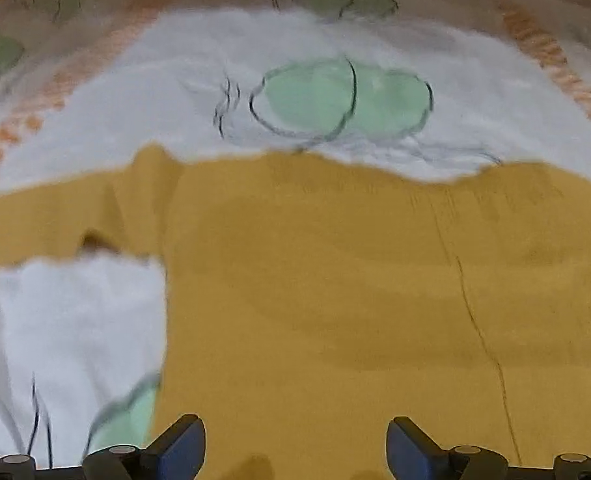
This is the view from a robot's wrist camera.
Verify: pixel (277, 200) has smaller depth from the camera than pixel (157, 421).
No

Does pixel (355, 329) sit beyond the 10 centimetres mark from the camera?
Yes

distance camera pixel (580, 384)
Estimated at 26.0 centimetres.

